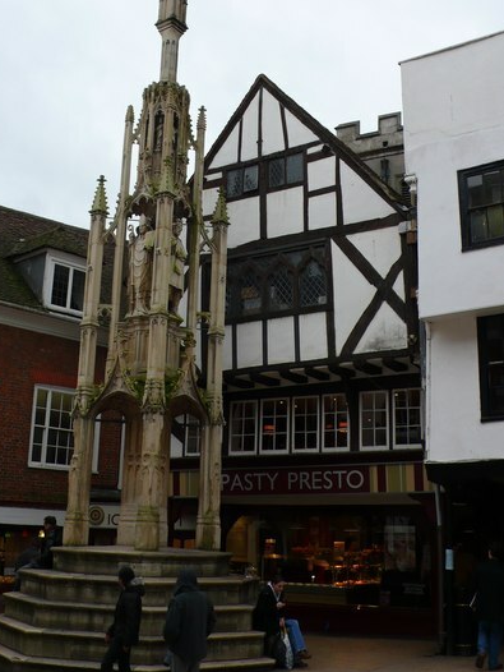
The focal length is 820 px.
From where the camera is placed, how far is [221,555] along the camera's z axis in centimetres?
1319

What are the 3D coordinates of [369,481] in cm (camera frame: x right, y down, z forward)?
(240, 295, 1686)

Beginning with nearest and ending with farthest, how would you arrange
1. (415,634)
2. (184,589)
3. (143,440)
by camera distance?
(184,589) → (143,440) → (415,634)

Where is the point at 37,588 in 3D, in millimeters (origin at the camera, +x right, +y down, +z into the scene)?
(-3245, 3810, 12534)

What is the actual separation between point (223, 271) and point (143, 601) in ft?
21.6

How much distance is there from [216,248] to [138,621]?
840 centimetres

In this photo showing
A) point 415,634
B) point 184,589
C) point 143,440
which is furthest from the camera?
point 415,634

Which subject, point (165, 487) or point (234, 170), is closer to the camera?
point (165, 487)

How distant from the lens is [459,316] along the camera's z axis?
43.7 feet

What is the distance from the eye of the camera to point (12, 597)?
1285cm

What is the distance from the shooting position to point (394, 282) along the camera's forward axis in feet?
53.4

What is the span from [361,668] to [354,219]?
8.85 m

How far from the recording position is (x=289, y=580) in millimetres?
19284

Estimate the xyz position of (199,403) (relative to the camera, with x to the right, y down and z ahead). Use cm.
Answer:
(-92, 117, 1442)

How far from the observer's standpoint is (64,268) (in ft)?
62.6

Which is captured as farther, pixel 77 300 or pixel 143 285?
pixel 77 300

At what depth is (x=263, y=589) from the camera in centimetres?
1219

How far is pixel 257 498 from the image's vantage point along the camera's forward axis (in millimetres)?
18676

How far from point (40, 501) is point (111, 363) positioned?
16.4 ft

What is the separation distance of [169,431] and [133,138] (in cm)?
555

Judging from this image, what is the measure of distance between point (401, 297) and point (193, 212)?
14.4 ft

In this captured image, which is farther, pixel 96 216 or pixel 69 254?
pixel 69 254

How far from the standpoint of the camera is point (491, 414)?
12.9m
